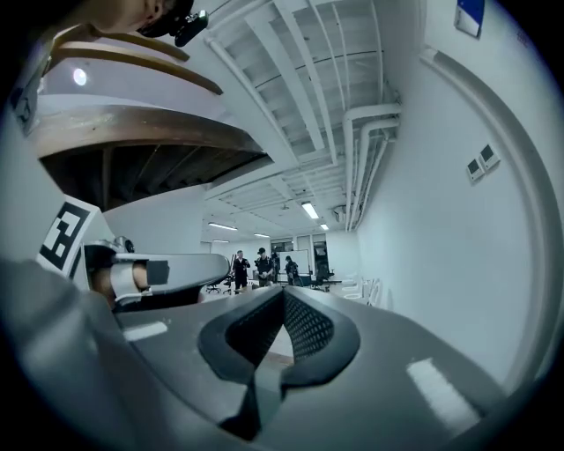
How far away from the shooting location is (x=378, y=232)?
6.774ft

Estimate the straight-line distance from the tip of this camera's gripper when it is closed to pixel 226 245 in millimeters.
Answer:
4569

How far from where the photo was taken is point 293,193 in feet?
8.666

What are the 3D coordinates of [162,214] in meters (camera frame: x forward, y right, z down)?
(1.241, -1.444, -0.089)

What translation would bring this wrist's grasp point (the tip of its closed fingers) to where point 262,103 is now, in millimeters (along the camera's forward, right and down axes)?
(695, -169, -946)

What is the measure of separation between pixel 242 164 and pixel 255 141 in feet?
2.010

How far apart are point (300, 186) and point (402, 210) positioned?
1.727 meters

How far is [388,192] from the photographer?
4.653 ft

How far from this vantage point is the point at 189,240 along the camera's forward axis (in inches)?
61.07

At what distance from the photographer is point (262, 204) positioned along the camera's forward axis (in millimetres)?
2750

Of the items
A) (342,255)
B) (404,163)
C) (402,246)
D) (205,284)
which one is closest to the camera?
(205,284)

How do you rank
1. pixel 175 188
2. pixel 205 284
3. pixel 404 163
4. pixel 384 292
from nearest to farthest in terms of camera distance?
pixel 205 284 < pixel 404 163 < pixel 175 188 < pixel 384 292

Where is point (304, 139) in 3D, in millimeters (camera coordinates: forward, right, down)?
(1419, 222, -972)

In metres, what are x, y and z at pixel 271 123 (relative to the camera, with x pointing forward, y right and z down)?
(0.977, -0.116, -0.832)

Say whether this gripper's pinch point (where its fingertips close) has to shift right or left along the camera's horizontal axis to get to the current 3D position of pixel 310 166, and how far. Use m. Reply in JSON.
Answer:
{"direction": "right", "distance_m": 0.311}

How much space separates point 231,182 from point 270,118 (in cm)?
112.4

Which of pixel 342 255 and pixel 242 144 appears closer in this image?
pixel 242 144

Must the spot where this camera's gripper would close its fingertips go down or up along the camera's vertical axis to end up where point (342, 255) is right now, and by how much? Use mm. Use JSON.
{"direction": "down", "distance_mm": 1049}

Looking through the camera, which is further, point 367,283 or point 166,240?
point 367,283

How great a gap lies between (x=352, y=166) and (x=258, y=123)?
1.138 metres

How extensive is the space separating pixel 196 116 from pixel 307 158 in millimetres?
1183

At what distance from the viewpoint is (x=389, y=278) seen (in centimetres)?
164.0

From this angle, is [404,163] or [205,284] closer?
[205,284]

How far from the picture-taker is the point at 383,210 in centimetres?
168.4

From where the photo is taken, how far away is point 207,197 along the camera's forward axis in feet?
6.953

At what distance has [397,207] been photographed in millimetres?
1221

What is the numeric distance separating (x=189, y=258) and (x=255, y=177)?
1.786 meters
